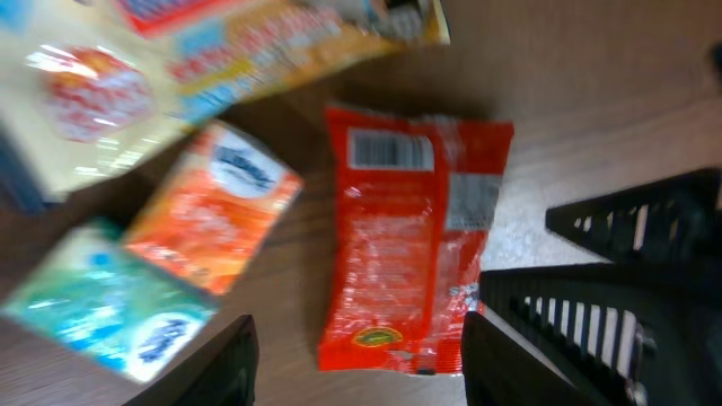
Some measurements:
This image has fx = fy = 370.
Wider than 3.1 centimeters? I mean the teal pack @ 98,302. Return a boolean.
True
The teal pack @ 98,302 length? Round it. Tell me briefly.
I'd put the teal pack @ 98,302 at 7 centimeters.
